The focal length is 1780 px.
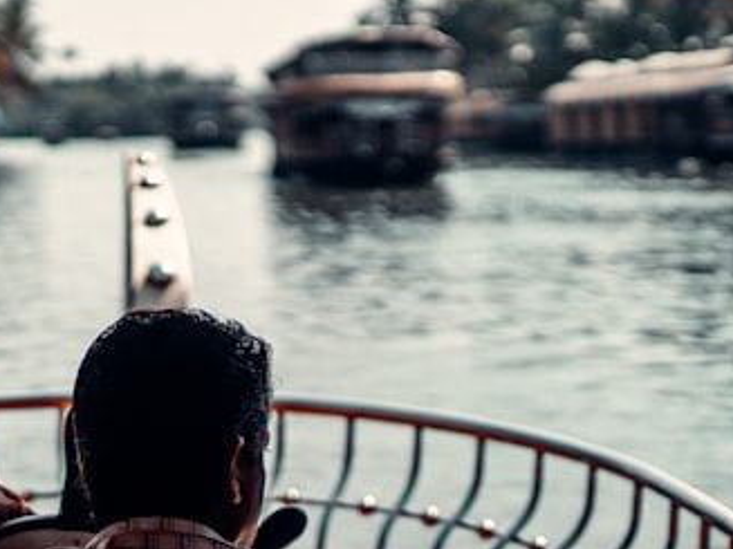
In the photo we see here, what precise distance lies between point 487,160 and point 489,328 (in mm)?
45423

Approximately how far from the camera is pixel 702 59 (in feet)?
195

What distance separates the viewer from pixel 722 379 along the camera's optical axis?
69.7ft

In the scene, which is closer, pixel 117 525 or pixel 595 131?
pixel 117 525

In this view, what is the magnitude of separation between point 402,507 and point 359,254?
27.8 m

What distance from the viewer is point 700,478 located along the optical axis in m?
16.4

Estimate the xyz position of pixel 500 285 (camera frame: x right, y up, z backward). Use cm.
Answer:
(217, -19, -2976)

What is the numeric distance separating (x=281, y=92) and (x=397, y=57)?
379 cm

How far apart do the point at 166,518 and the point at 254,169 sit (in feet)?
222

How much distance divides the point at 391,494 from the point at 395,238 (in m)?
21.2

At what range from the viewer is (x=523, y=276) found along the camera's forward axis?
30811mm

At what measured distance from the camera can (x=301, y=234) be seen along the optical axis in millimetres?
38492

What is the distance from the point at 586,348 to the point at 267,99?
33.8 metres

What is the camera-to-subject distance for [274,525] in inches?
96.9

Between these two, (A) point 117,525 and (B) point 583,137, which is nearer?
(A) point 117,525

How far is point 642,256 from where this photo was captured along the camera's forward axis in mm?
33525

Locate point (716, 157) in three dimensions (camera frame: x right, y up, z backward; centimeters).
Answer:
(1003, 335, -5342)

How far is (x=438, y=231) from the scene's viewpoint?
38.3m

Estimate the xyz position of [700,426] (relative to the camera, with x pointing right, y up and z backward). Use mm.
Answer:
(3373, -1563, -18663)

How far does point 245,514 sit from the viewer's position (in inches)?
80.6
